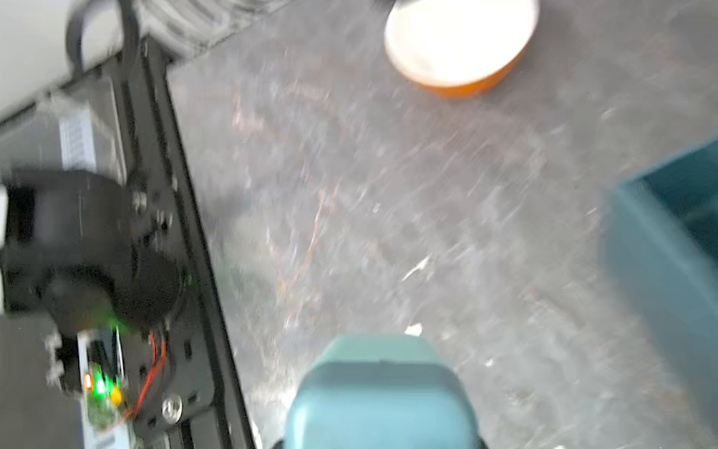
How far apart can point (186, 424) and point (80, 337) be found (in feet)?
0.412

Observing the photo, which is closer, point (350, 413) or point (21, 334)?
point (350, 413)

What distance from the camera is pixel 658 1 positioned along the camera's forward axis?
386 mm

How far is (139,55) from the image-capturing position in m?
0.557

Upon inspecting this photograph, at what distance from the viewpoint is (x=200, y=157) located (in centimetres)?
47.5

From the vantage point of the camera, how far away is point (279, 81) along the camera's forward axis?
48.1 centimetres

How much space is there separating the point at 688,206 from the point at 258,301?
310 millimetres

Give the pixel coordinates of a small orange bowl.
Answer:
(460,36)

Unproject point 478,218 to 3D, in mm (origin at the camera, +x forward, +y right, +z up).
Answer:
(367, 92, 5)

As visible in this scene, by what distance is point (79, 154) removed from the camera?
0.522 metres

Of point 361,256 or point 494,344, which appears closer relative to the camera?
point 494,344

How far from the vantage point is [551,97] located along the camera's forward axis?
1.261 ft

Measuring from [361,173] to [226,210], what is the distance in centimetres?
13.0

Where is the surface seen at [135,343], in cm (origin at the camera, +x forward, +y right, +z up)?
(40.0, -17.9, -8.7)

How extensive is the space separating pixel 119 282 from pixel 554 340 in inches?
11.71

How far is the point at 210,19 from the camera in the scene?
582mm

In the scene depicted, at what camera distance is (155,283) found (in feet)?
1.240

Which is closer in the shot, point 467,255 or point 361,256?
point 467,255
